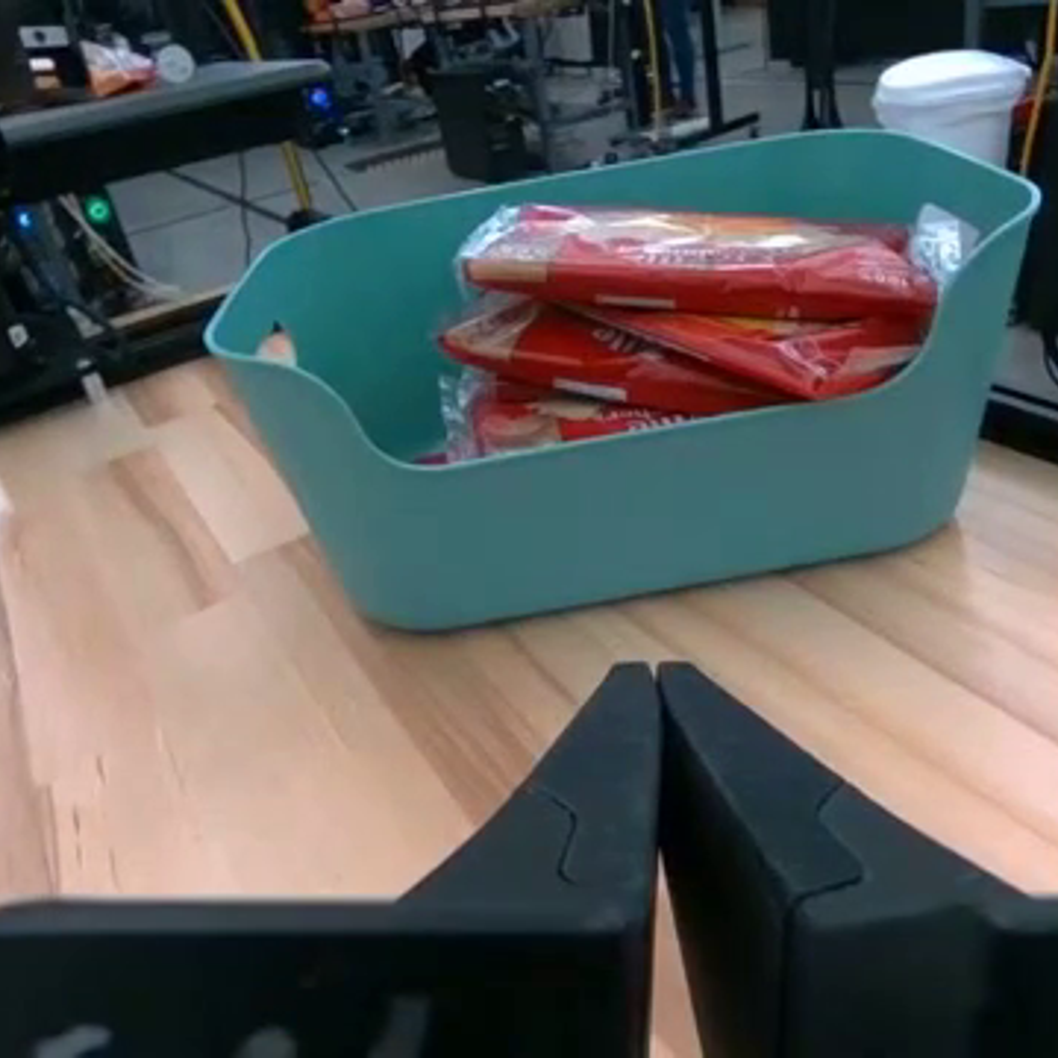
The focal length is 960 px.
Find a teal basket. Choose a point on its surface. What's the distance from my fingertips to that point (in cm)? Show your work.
Where the fingertips would meet: pixel (665, 693), depth ≈ 10.9 cm
Teal basket: pixel (745, 495), depth ≈ 33.5 cm
Forward = object depth − fingertip depth = 33.5 − 10.9 = 22.6 cm
Right of the fingertips ≈ 5.0 cm
Down from the fingertips ≈ -3.1 cm
Straight-line distance = √(forward² + right² + down²) = √(22.6² + 5.0² + (-3.1)²) = 23.4 cm
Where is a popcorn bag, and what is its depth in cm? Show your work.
Location: (615, 260)
Edge pixels: (466, 246), (929, 278)
Span in pixels = √((929 − 466)² + (278 − 246)²) = 464 px
True span ≈ 16.4 cm
Depth = focal length × true span / span in pixels = 960 × 16.4 / 464 = 33.9 cm
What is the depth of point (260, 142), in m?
0.912
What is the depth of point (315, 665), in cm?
36.0
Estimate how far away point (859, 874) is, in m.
0.061
